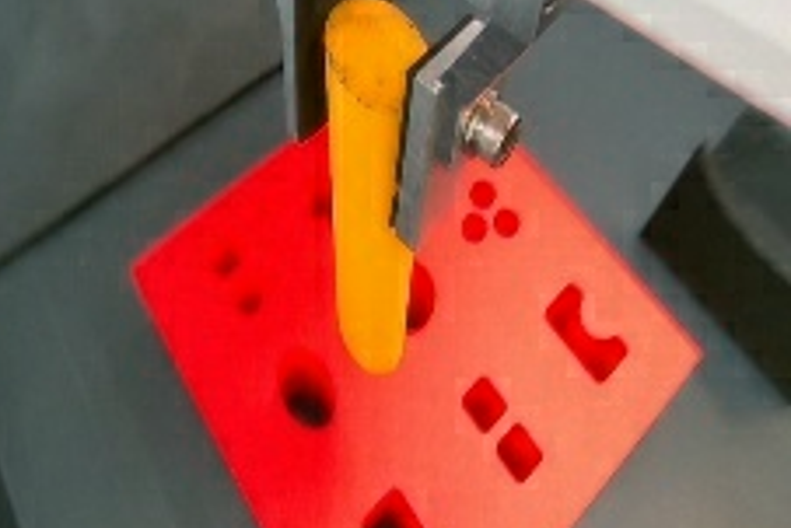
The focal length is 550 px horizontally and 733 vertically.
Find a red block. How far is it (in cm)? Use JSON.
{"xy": [407, 512], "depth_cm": 27.5}
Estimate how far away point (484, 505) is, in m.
0.27
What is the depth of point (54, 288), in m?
0.37
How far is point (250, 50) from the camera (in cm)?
42.5
